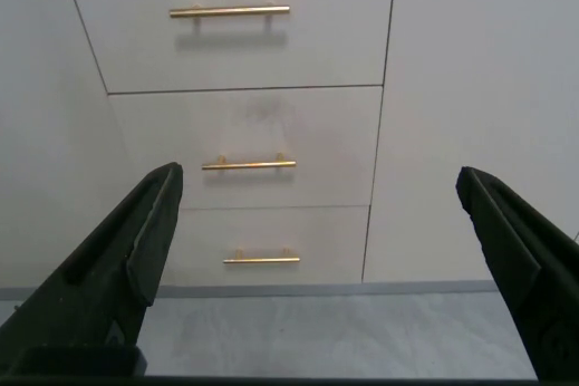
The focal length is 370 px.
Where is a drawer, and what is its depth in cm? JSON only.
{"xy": [316, 46], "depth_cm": 49.7}
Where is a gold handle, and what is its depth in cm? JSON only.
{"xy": [281, 163], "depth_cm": 59.7}
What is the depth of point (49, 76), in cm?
51.9
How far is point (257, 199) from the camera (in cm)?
66.4
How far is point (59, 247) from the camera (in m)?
0.752
